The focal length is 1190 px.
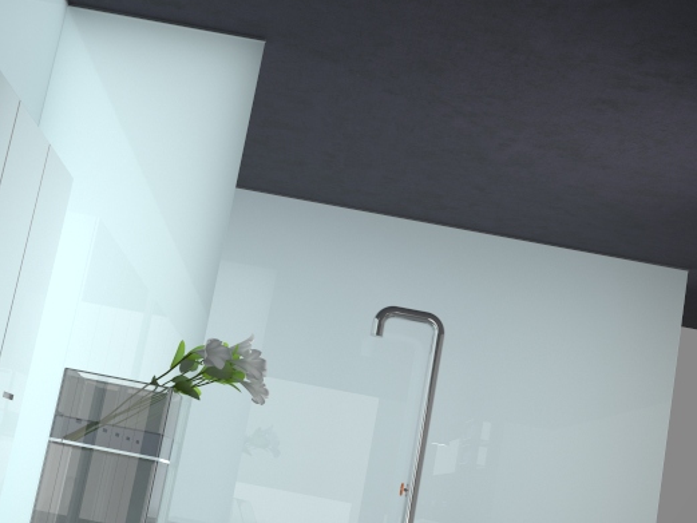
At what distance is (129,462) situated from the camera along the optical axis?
609 centimetres

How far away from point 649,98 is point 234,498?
537cm

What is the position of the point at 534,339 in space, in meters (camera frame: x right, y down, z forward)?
(1.71, 0.72, 11.02)

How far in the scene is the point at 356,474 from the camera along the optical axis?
10.7 metres

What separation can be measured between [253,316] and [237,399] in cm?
78

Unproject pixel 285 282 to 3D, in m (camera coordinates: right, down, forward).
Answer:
(-0.59, 0.20, 11.01)

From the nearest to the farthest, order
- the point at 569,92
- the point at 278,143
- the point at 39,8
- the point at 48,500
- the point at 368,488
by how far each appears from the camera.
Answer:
the point at 48,500
the point at 39,8
the point at 569,92
the point at 278,143
the point at 368,488

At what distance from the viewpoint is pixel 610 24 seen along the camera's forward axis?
6375 mm

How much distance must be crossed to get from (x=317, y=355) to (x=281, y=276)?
2.65 feet

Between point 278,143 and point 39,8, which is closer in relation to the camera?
point 39,8

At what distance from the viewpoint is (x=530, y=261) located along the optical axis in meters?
11.2

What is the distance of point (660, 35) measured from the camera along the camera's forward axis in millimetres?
6399

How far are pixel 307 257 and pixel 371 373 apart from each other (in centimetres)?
124

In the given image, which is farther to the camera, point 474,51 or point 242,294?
point 242,294

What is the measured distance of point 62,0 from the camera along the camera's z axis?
725 cm

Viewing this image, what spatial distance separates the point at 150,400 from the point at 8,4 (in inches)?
87.3

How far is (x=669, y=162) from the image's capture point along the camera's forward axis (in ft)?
27.5

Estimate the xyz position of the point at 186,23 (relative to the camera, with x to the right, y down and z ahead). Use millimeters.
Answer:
(-1011, -1486, 7378)

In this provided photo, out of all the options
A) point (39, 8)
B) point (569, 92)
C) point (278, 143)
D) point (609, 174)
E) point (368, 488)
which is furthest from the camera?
point (368, 488)

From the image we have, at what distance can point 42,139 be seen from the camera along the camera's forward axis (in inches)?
230

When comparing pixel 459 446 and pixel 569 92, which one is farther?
pixel 459 446

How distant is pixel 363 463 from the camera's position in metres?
10.7

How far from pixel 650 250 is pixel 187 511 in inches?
188
